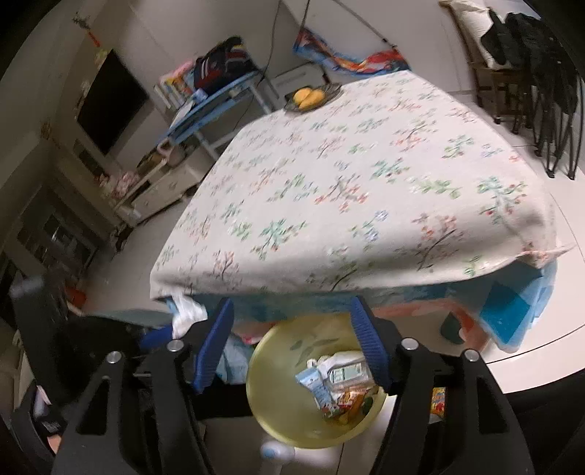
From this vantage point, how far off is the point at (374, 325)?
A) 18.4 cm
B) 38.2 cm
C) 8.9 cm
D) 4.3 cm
C
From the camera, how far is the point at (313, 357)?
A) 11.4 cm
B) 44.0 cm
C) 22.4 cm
B
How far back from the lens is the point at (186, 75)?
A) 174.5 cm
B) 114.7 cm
B
